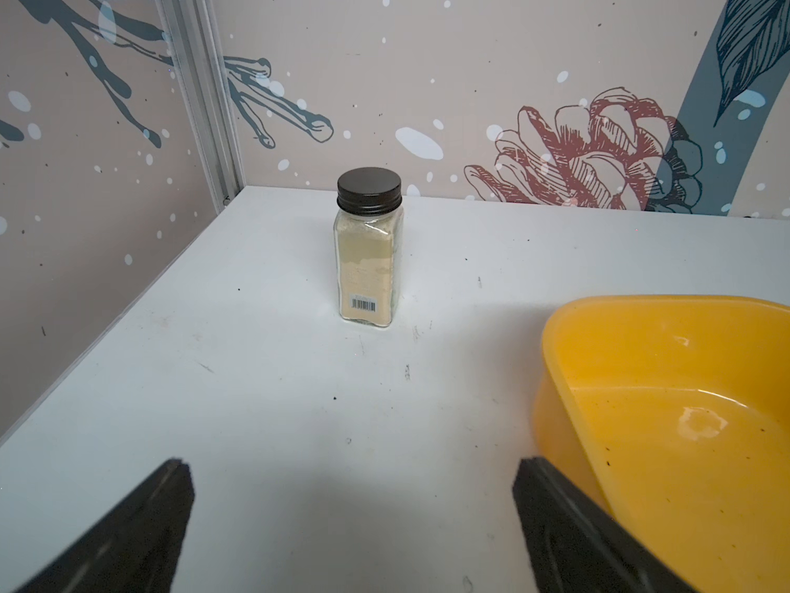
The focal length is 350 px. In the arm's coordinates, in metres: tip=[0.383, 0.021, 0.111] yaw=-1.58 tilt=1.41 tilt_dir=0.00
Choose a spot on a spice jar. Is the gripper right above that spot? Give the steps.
Spice jar: pixel (370, 201)
Where the gripper would land: (361, 591)
Offset right in the picture: about 0.008 m
Offset up in the picture: about 0.148 m
Picture right, in the arm's axes = (cos(yaw), sin(yaw)) = (cos(-1.58), sin(-1.58)) = (-0.009, -1.000)
Picture up, in the arm's axes = (-sin(yaw), cos(yaw)) = (1.000, -0.009)
Move = offset right * picture right + offset up * picture up = 0.008 * (-0.009, -1.000) + 0.148 * (1.000, -0.009) = (0.148, -0.009) m
Goal = tip + move = (0.383, 0.021) + (0.148, -0.009) = (0.531, 0.012) m
Distance to move = sqrt(0.148^2 + (-0.009)^2) = 0.148 m
Lined up (within 0.02 m)? 0.148 >= 0.02, so no
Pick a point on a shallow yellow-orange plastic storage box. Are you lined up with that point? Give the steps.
Shallow yellow-orange plastic storage box: pixel (698, 411)
Where the gripper would land: (361, 591)
Offset right in the picture: about 0.197 m
Offset up in the picture: about 0.074 m
Picture right, in the arm's axes = (cos(yaw), sin(yaw)) = (cos(-1.58), sin(-1.58)) = (-0.009, -1.000)
Picture up, in the arm's axes = (-sin(yaw), cos(yaw)) = (1.000, -0.009)
Move = offset right * picture right + offset up * picture up = 0.197 * (-0.009, -1.000) + 0.074 * (1.000, -0.009) = (0.072, -0.198) m
Goal = tip + move = (0.383, 0.021) + (0.072, -0.198) = (0.455, -0.177) m
Distance to move = sqrt(0.072^2 + (-0.198)^2) = 0.211 m
Lined up (within 0.02 m)? 0.211 >= 0.02, so no
